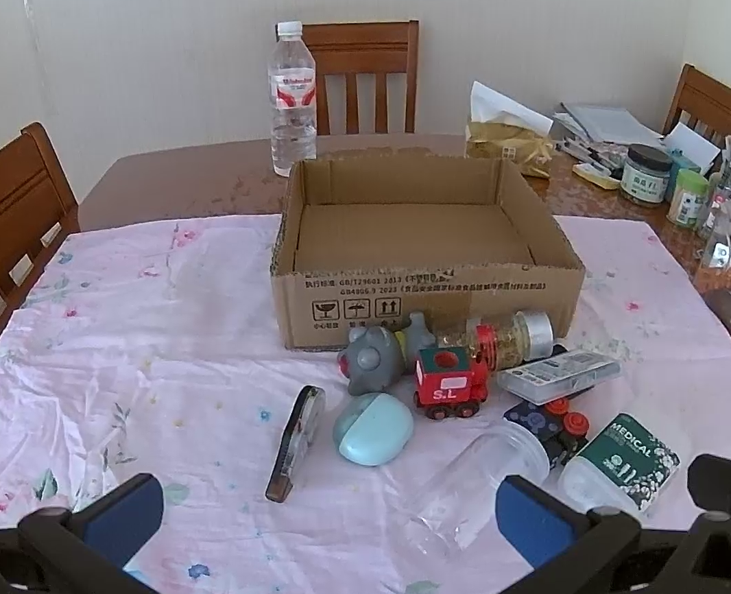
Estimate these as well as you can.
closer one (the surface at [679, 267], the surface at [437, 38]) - The surface at [679, 267].
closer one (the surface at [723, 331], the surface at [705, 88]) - The surface at [723, 331].
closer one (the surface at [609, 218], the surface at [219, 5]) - The surface at [609, 218].
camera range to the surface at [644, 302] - 48.8 centimetres.
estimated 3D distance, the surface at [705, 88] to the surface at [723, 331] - 125.0 centimetres.
